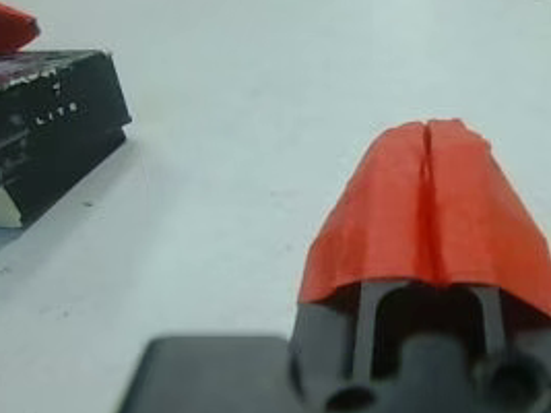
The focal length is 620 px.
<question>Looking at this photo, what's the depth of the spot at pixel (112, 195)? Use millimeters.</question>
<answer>197</answer>
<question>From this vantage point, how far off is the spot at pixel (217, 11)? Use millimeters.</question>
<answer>297</answer>
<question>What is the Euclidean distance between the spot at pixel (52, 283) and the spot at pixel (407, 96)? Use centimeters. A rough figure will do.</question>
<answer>12</answer>
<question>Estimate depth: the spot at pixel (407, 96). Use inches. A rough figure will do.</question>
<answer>8</answer>
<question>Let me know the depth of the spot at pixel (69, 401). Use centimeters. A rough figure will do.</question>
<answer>14</answer>
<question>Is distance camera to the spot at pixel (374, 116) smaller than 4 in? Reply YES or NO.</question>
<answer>NO.</answer>
